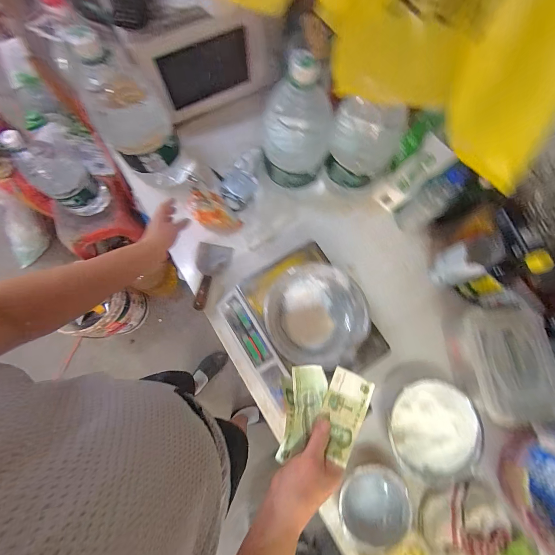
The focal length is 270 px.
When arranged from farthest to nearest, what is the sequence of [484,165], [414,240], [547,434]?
1. [414,240]
2. [547,434]
3. [484,165]

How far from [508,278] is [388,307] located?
0.286 meters

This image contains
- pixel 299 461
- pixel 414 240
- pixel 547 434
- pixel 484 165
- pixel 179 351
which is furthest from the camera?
pixel 179 351

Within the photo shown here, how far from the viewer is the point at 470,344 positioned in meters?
0.616

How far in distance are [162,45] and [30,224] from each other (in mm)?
1217

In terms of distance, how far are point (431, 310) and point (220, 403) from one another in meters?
1.102

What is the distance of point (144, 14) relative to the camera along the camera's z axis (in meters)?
0.649

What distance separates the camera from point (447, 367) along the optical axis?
64.8 centimetres

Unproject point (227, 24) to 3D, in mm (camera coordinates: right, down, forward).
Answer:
(-127, -644, 693)

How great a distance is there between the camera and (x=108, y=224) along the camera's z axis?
3.857 ft

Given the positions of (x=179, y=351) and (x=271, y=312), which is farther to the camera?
(x=179, y=351)

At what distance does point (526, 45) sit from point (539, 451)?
77.5 cm

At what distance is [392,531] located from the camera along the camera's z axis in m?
0.574

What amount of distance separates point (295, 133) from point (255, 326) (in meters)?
0.533

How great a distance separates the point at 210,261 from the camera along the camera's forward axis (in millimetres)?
778

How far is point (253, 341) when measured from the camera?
657 mm

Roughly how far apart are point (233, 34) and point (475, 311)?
95.1cm

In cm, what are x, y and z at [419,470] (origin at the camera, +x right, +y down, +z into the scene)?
(33.7, 45.7, 61.0)

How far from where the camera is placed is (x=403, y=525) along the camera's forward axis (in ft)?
1.890

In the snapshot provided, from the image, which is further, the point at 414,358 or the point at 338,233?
the point at 338,233

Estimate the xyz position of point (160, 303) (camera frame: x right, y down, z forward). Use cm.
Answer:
(-65.9, 14.8, 151.8)

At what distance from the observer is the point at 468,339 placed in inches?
24.46

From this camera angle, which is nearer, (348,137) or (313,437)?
(313,437)
